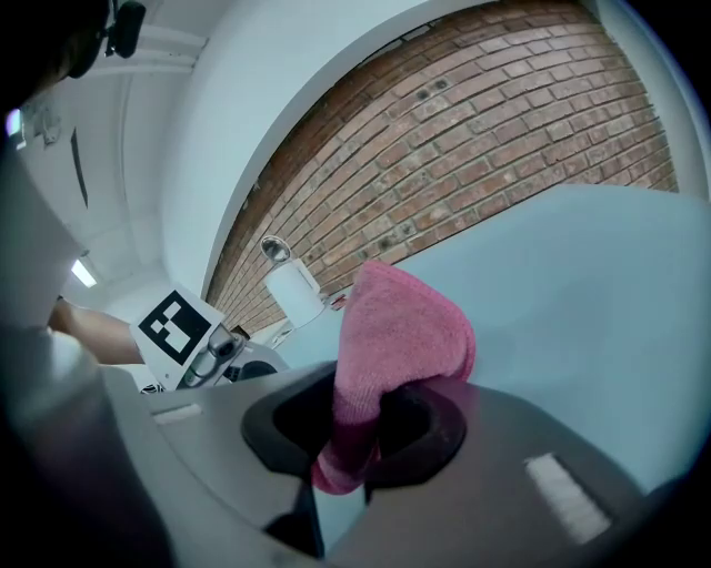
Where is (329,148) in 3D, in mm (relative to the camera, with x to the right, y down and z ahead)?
(-103, -473, 511)

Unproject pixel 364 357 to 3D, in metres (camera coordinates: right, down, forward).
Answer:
(0.003, 0.039, 0.079)

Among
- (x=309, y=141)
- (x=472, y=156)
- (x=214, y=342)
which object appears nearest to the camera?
(x=214, y=342)

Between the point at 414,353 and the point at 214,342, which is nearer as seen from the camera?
the point at 414,353

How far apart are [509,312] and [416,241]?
0.434 metres

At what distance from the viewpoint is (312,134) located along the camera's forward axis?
0.508 m

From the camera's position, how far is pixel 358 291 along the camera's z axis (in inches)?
4.27

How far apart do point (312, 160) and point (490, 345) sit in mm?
732

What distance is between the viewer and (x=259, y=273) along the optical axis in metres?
0.978

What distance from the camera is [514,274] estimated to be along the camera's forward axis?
0.552ft

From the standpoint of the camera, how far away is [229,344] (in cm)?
13.7

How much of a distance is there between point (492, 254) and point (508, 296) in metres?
0.129

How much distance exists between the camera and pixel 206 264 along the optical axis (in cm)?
103.3

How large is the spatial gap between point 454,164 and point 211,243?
1.311 m

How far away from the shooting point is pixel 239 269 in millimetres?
1069

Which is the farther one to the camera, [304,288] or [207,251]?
[207,251]

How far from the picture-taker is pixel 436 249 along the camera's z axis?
465mm

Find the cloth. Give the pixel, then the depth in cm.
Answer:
(399, 327), 8.6 cm
